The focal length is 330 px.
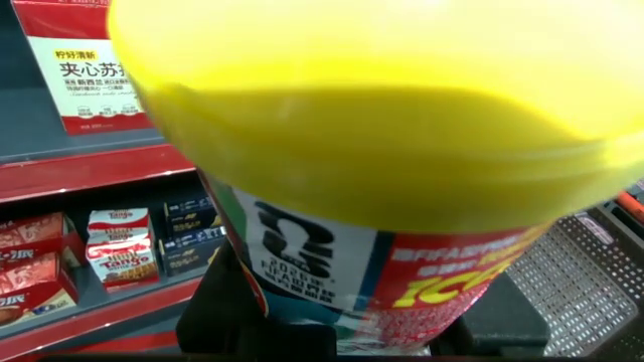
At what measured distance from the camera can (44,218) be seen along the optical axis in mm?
614

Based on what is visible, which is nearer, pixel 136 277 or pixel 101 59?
pixel 101 59

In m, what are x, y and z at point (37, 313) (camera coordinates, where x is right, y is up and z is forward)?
(-0.507, -0.241, 0.598)

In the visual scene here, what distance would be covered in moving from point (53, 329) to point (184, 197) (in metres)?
0.330

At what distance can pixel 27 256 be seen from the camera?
0.598 metres

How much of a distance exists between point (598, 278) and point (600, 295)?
38 millimetres

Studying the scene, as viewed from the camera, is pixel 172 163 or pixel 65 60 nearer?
pixel 65 60

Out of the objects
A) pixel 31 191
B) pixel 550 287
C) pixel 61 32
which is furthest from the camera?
pixel 550 287

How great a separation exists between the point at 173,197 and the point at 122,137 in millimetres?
352

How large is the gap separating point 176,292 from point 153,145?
1.382 feet

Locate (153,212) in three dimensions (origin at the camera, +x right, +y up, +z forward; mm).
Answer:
(-347, -69, 695)

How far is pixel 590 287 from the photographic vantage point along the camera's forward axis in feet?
1.982

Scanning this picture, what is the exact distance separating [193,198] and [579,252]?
0.807 metres

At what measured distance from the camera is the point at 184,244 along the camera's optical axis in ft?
2.164

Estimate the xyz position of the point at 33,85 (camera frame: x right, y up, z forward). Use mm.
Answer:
(-363, 120, 422)

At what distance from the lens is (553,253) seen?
63.5 centimetres

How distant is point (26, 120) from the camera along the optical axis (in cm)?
38.7

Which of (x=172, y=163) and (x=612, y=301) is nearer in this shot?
(x=172, y=163)

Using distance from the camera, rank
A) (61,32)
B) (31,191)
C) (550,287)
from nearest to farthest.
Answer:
1. (61,32)
2. (31,191)
3. (550,287)

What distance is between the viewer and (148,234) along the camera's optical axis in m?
0.619

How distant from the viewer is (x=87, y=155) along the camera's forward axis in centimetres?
37.8

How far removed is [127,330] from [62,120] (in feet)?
2.617

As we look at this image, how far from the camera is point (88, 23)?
1.007 feet
